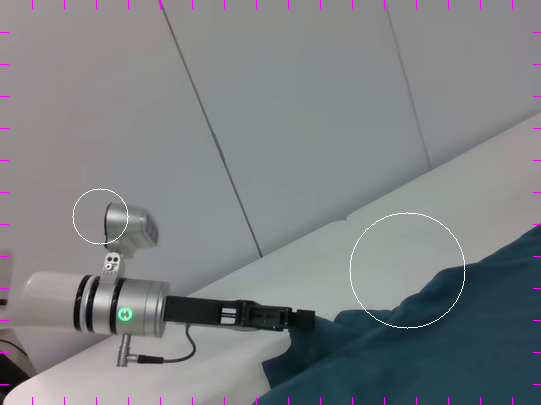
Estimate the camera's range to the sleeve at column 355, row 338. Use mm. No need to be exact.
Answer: About 534 millimeters.
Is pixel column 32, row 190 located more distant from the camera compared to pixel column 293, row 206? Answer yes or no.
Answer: No.
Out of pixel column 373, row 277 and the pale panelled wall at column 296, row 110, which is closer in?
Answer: Pixel column 373, row 277.
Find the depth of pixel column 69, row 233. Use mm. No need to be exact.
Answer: About 790 millimeters.
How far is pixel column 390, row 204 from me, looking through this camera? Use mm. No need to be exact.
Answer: About 891 millimeters.
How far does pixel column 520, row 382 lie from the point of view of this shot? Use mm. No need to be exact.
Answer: About 401 millimeters.
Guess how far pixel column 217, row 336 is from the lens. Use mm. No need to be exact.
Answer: About 670 millimeters.
